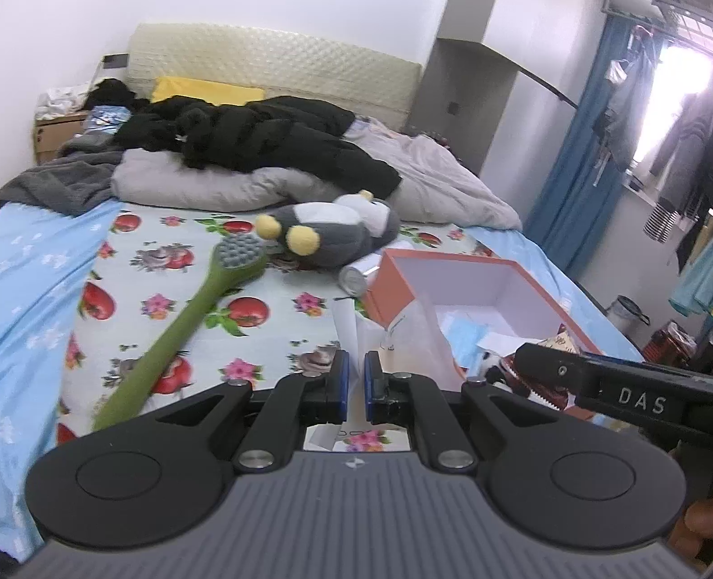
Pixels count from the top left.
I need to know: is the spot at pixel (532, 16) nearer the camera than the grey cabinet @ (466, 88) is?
Yes
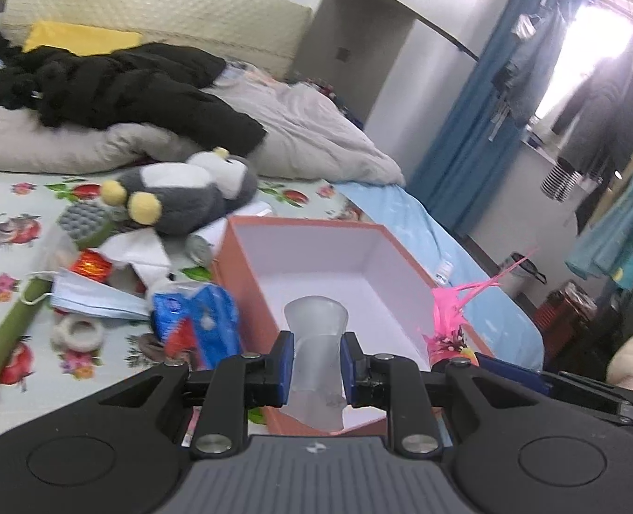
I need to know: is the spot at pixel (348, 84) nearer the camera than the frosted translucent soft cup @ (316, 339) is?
No
